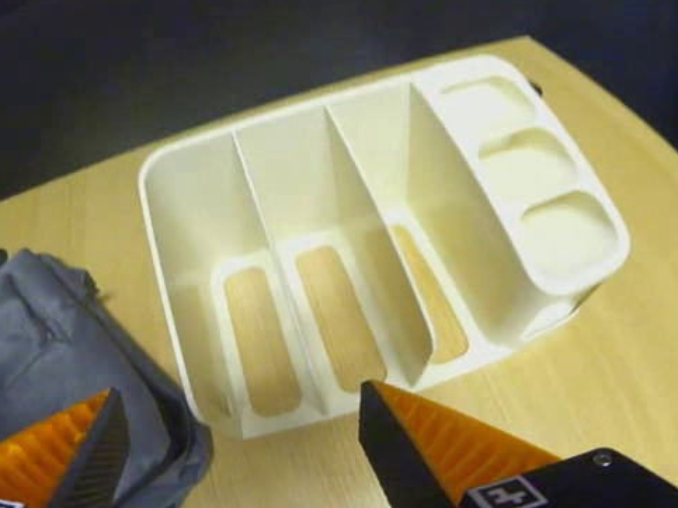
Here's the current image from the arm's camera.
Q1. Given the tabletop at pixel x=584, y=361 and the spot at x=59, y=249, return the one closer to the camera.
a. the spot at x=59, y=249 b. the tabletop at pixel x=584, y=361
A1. b

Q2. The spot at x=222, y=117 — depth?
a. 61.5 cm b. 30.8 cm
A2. a

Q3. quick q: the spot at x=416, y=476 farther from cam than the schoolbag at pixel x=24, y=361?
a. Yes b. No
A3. b

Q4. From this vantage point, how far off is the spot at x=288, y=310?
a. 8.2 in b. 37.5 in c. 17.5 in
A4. c

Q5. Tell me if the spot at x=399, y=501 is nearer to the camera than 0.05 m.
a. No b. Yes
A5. a

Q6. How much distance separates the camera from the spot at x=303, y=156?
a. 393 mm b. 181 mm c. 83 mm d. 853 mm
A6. a

